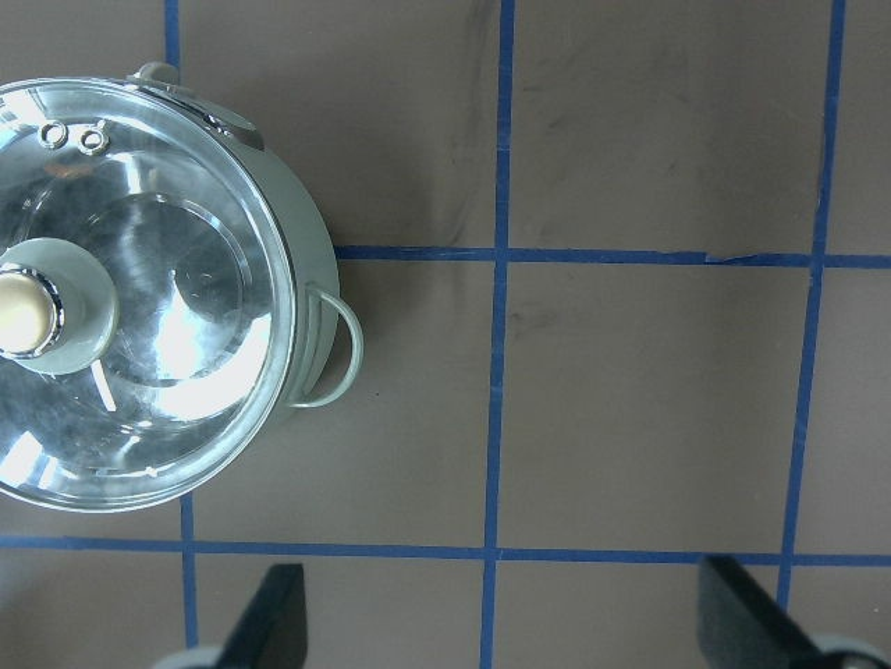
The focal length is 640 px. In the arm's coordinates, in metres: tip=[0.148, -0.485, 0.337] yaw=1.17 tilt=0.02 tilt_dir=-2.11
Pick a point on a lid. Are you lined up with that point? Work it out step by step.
Lid: pixel (146, 286)
Spot straight below the gripper: (475, 370)
Gap right in the image: about -0.199 m
Gap up in the image: about 0.071 m
Image right, in the arm's axes = (cos(yaw), sin(yaw)) = (cos(1.17), sin(1.17)) = (0.390, 0.921)
Image up, in the arm's axes = (-sin(yaw), cos(yaw)) = (-0.921, 0.390)
Move = gap right * image right + gap up * image up = -0.199 * (0.390, 0.921) + 0.071 * (-0.921, 0.390) = (-0.143, -0.156) m
Target = tip + move = (0.148, -0.485) + (-0.143, -0.156) = (0.005, -0.641) m
Length of the move = sqrt((-0.143)^2 + (-0.156)^2) = 0.212 m
Lined up (within 0.02 m)? 0.212 >= 0.02, so no
